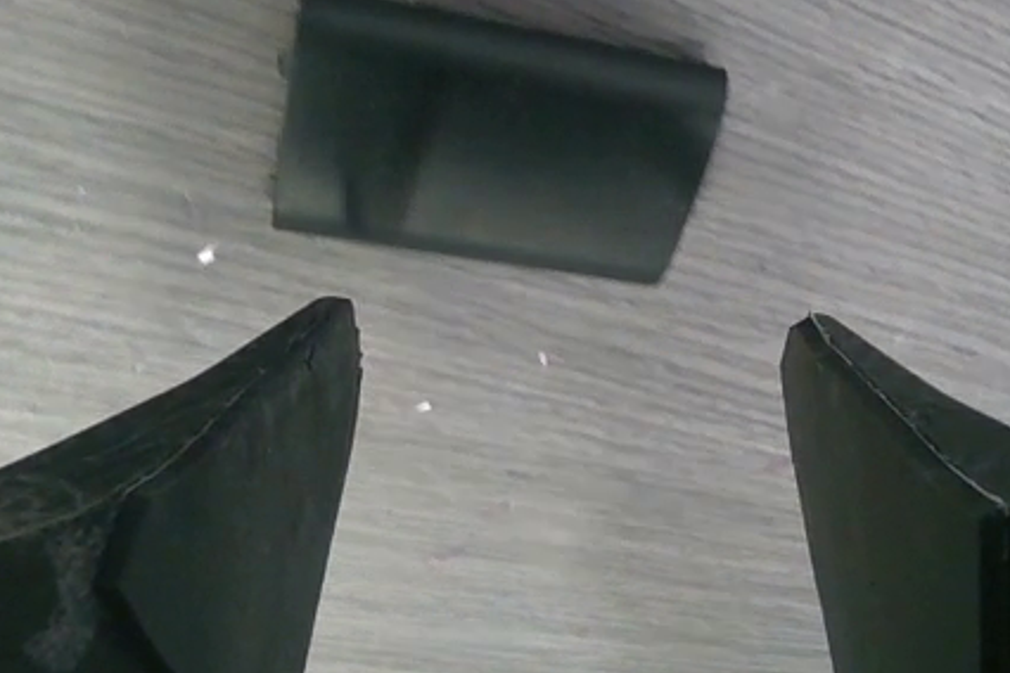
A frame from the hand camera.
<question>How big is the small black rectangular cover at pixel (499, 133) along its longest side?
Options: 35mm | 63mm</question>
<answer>63mm</answer>
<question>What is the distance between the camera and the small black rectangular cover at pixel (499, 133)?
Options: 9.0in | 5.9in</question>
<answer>5.9in</answer>
